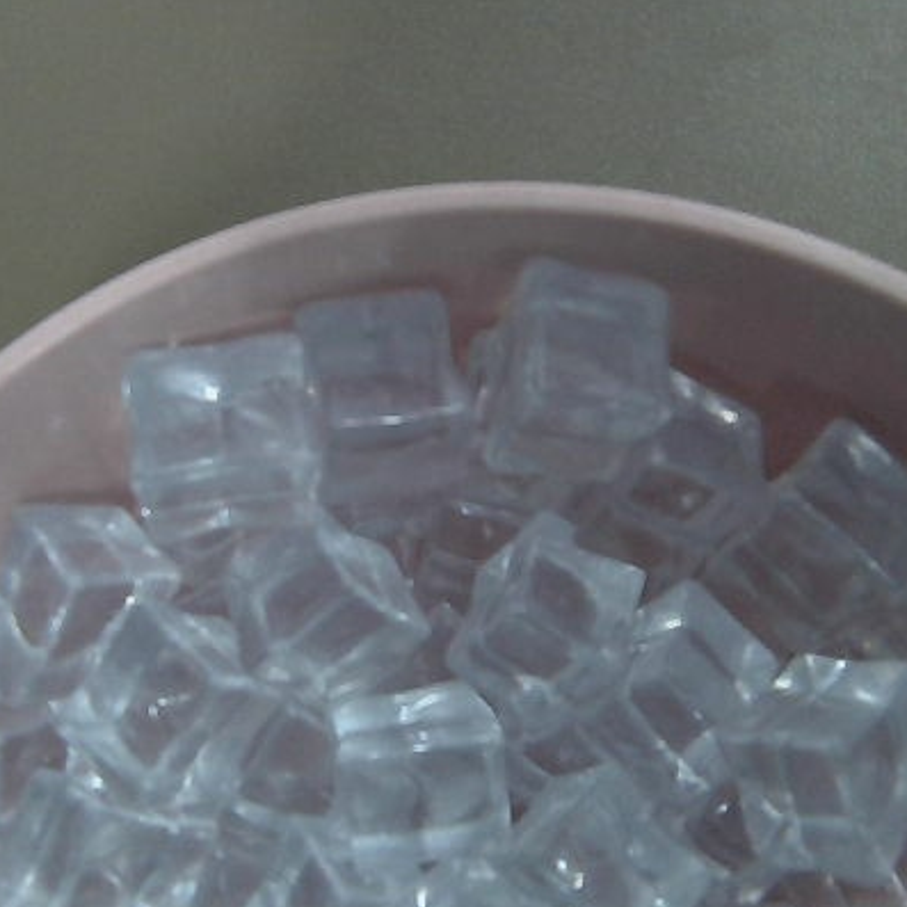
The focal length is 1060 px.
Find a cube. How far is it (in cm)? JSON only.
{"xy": [837, 757], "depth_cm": 14.5}
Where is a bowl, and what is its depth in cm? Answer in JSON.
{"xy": [812, 332], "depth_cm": 13.4}
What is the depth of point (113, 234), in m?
0.244
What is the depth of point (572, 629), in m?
0.163
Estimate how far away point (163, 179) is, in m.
0.244
